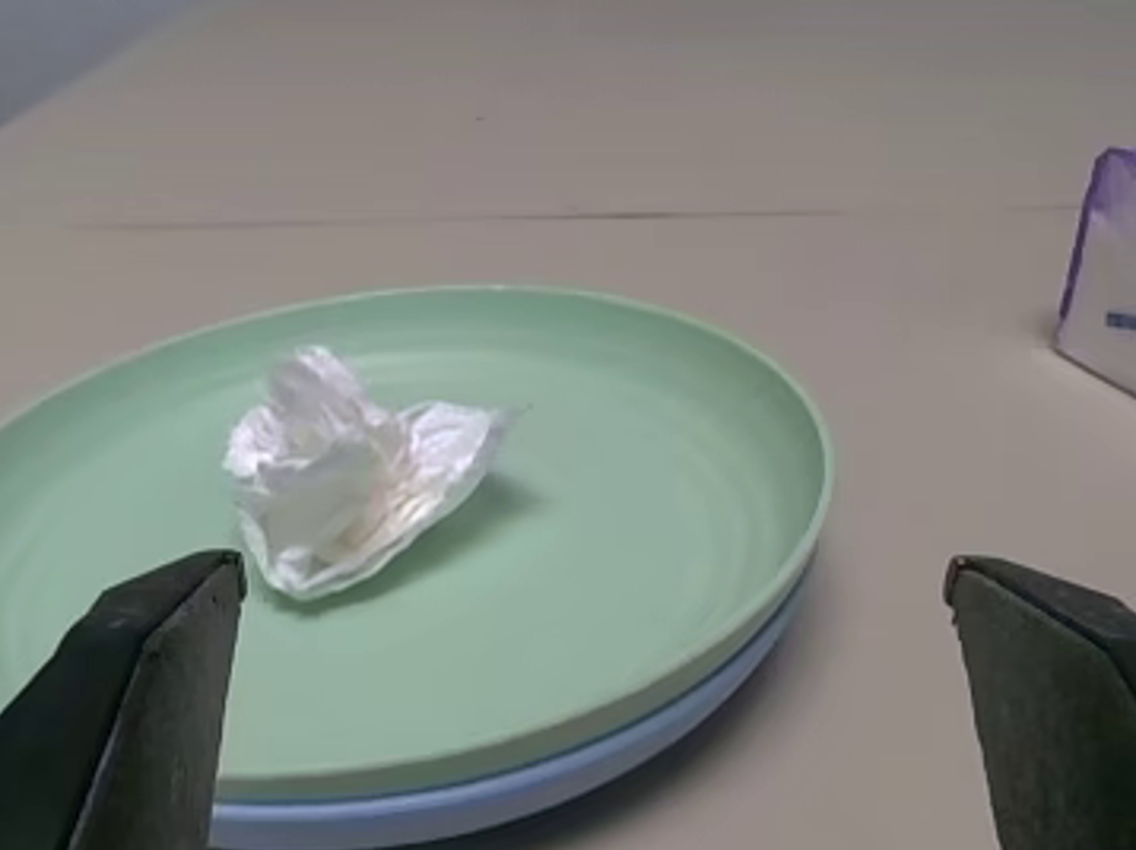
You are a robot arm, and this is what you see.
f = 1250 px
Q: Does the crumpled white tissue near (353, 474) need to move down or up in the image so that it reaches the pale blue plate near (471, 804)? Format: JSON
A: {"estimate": "down"}
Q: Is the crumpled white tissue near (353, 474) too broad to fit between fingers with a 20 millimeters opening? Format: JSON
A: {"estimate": true}
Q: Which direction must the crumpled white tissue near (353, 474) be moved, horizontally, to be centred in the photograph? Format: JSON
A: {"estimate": "right"}
